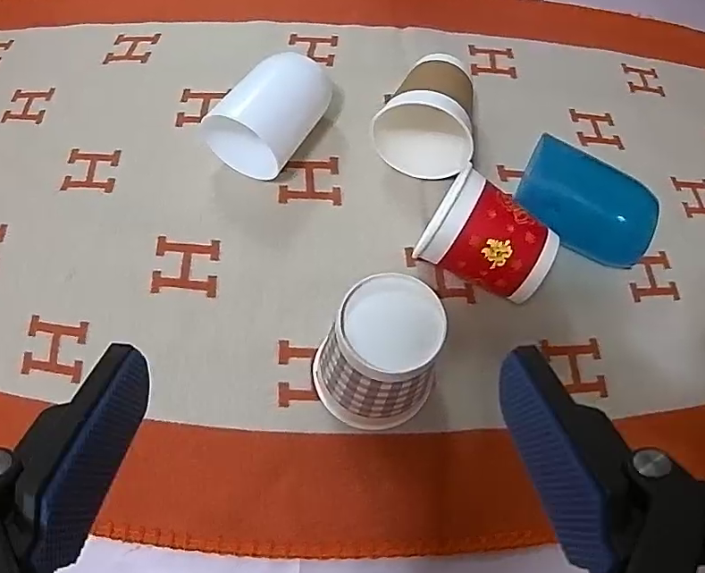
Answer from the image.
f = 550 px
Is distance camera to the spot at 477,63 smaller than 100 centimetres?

Yes.

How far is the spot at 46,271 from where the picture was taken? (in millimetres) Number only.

362

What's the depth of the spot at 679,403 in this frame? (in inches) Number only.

13.8

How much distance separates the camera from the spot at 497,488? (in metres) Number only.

0.322

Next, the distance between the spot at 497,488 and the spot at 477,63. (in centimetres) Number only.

38.4

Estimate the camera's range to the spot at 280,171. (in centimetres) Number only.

39.1

